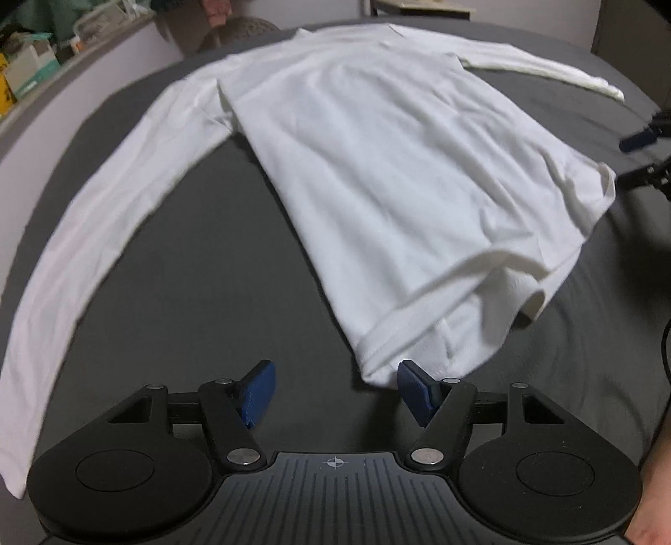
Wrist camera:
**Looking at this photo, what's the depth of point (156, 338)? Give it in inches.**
7.2in.

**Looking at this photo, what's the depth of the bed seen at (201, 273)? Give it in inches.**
8.1in.

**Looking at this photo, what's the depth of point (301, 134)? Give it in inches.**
10.5in.

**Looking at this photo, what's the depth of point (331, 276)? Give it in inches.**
7.5in.

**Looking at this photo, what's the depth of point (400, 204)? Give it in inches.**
8.3in.

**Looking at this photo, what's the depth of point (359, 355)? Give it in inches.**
6.4in.

